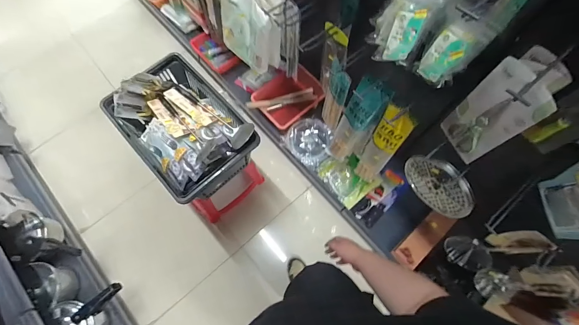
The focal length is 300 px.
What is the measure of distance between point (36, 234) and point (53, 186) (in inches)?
21.71

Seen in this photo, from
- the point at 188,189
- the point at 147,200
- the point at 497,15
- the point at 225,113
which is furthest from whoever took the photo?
the point at 147,200

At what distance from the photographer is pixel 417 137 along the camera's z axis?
1190mm

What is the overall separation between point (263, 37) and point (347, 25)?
295 millimetres

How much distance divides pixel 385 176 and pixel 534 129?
2.315 ft

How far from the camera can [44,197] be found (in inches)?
55.75

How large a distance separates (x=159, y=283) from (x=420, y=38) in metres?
1.627

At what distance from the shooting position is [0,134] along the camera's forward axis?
1.411 m

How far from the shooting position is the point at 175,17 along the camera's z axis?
1.666m

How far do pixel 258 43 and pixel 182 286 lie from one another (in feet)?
4.252

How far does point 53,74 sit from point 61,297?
4.410ft

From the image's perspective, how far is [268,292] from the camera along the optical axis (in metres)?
1.387

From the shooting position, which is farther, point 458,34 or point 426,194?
point 426,194

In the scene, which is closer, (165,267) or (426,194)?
(426,194)

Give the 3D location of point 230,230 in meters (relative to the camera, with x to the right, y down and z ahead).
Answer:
(-0.286, 0.328, 1.429)

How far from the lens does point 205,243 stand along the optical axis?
160.1cm

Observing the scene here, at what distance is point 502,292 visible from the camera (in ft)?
2.936

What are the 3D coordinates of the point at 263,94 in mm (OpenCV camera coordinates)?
(-130, -339, 1484)

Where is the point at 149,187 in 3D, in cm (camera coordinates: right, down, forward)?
(-74.1, 13.6, 157.7)

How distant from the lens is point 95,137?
5.850 feet

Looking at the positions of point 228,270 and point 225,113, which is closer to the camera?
point 225,113

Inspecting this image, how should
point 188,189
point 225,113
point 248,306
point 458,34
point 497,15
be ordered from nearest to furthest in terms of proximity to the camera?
point 458,34
point 497,15
point 188,189
point 225,113
point 248,306

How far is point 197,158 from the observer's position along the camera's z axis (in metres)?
0.900
